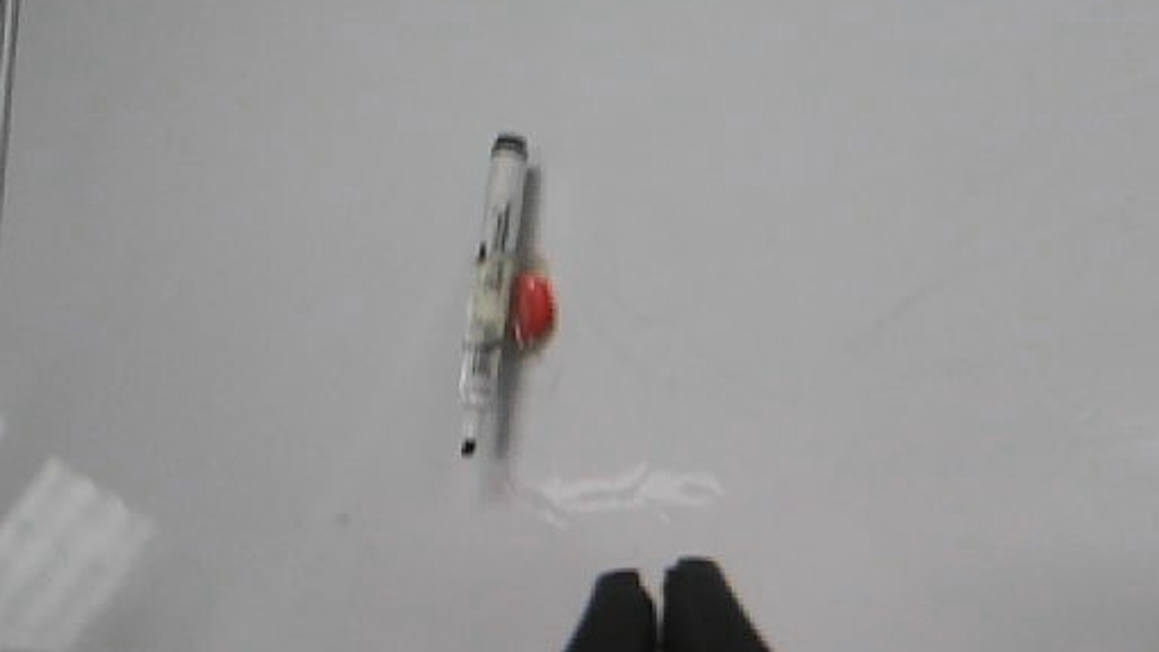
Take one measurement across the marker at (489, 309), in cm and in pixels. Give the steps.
Actual size ≈ 13.5 cm
Edges: (469, 456), (513, 134)
Apparent size = sqrt((513 - 469)^2 + (456 - 134)^2) = 325 px
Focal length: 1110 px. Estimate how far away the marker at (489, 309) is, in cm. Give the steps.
Distance = focal length * actual size / apparent size = 1110 * 13.5 / 325 = 46.1 cm
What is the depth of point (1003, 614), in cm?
34.9
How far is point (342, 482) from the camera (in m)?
0.511
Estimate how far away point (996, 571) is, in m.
0.352
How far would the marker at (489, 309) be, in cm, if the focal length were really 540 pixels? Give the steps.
Distance = focal length * actual size / apparent size = 540 * 13.5 / 325 = 22.4 cm
